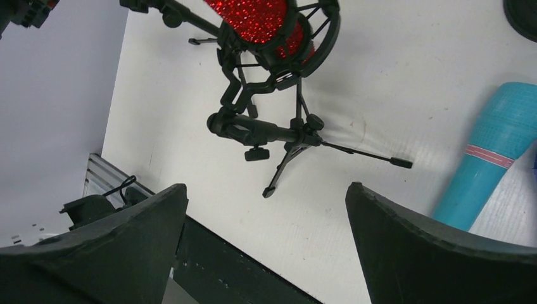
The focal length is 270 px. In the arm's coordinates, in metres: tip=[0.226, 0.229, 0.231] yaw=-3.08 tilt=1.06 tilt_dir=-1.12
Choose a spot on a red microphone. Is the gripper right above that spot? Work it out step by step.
Red microphone: at (254, 17)
Spot straight below the gripper: (368, 177)
Offset right in the image: about -0.016 m
Offset up in the image: about 0.106 m
Image right, in the arm's axes = (cos(yaw), sin(yaw)) = (cos(-3.08), sin(-3.08)) = (-0.998, -0.062)
Image up, in the arm's axes = (-sin(yaw), cos(yaw)) = (0.062, -0.998)
Move = offset right * image right + offset up * image up = -0.016 * (-0.998, -0.062) + 0.106 * (0.062, -0.998) = (0.023, -0.105) m
Goal = tip + move = (0.226, 0.229) + (0.023, -0.105) = (0.249, 0.124) m
Length of the move = sqrt(0.023^2 + (-0.105)^2) = 0.107 m
Lined up (within 0.02 m)? 0.107 >= 0.02, so no
